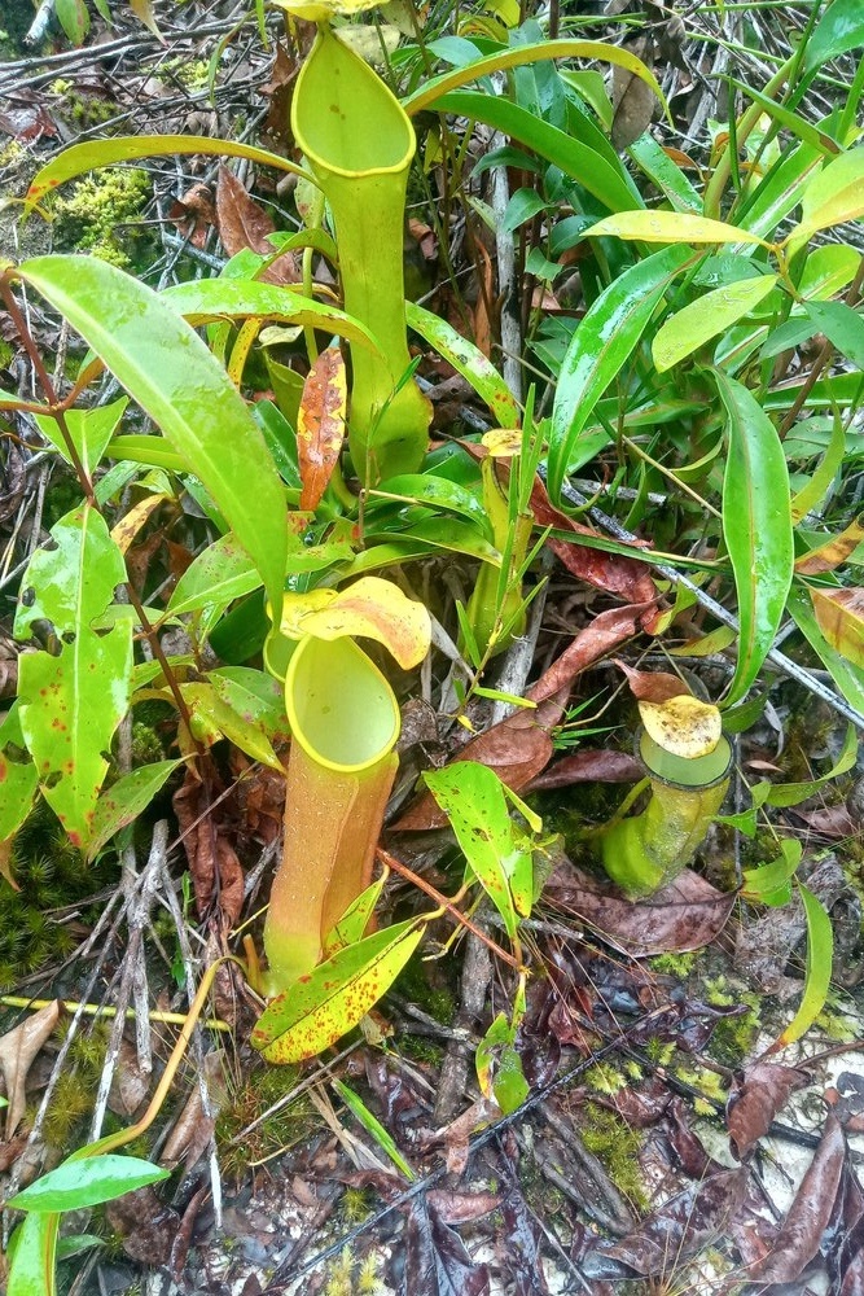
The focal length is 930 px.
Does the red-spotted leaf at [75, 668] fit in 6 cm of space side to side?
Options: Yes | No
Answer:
Yes
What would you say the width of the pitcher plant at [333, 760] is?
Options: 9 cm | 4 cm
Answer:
4 cm
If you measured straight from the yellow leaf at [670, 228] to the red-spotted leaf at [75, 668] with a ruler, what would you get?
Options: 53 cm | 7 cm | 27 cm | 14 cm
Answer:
27 cm
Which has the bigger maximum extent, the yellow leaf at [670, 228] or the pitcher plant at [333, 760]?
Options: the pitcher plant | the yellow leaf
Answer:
the pitcher plant
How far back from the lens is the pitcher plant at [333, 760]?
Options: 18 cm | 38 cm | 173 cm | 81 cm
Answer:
38 cm
